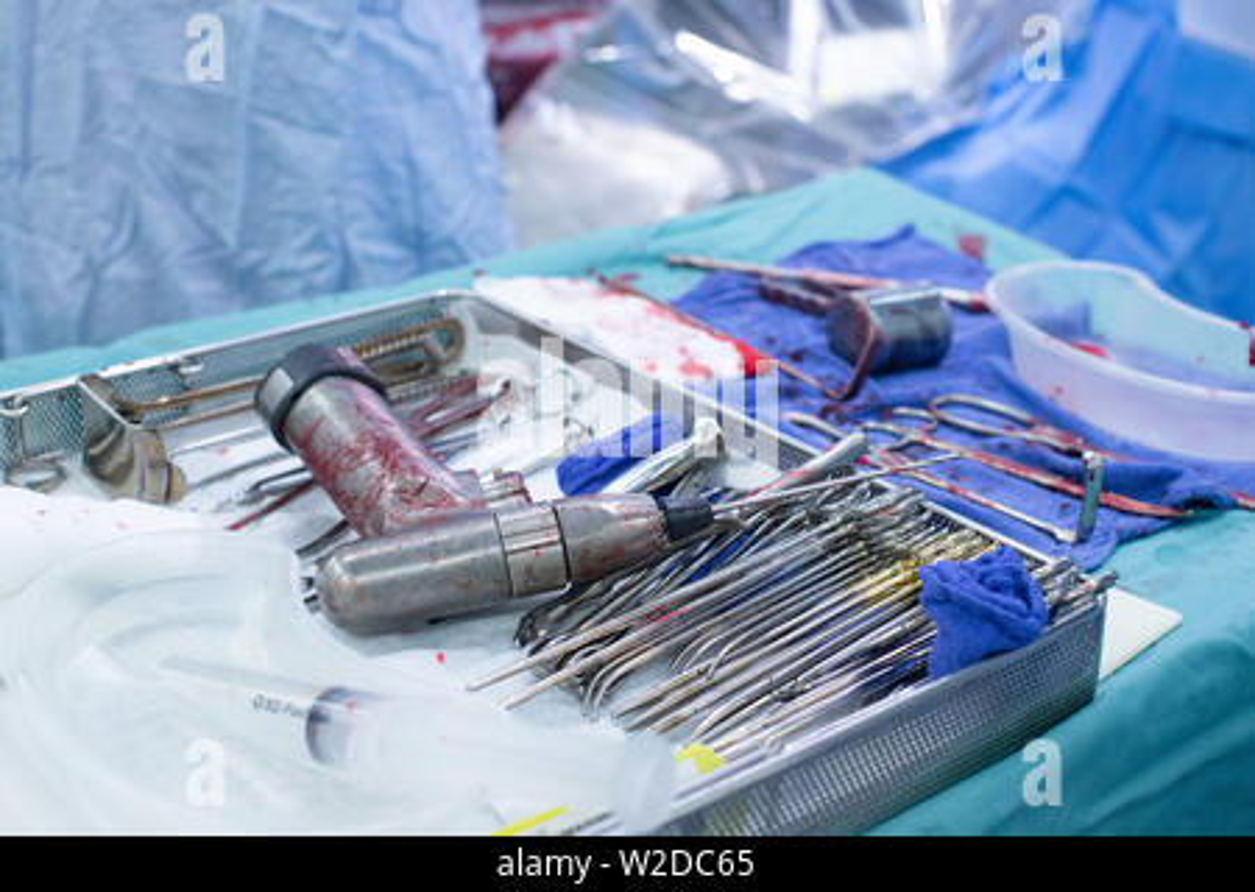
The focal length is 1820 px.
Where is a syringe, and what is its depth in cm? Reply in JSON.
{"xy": [433, 745], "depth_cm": 73.2}
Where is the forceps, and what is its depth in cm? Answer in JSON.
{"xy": [1005, 464], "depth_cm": 105.6}
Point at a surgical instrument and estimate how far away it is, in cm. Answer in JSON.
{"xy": [511, 556], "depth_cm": 83.1}
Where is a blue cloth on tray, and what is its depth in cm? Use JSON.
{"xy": [980, 609], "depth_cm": 76.7}
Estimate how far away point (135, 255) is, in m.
1.39
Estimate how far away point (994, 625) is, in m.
0.77
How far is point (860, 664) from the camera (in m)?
0.82
